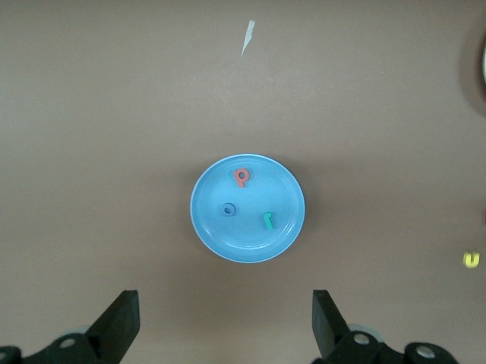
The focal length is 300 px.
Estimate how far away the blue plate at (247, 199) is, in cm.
51.6
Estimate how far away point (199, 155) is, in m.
0.512
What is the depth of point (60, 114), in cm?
50.3
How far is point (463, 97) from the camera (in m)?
0.480
